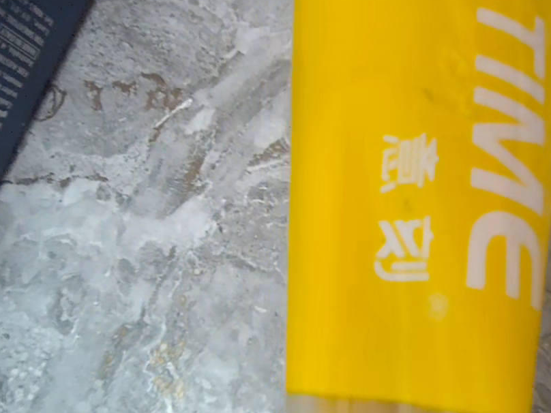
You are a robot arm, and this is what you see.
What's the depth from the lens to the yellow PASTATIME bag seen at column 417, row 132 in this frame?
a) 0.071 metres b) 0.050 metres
a

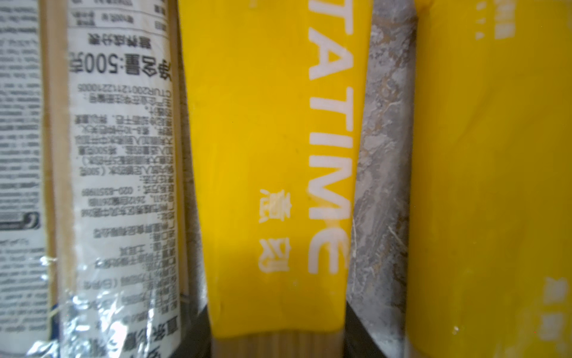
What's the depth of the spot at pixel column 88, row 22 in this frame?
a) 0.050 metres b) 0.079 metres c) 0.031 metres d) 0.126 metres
b

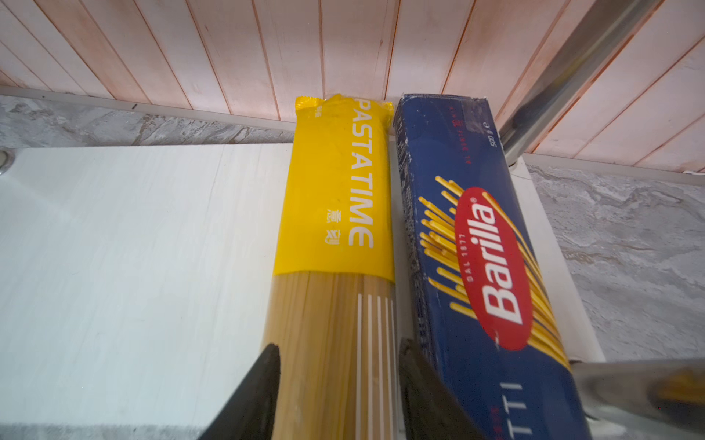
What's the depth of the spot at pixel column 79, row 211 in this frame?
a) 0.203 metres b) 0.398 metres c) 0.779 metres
a

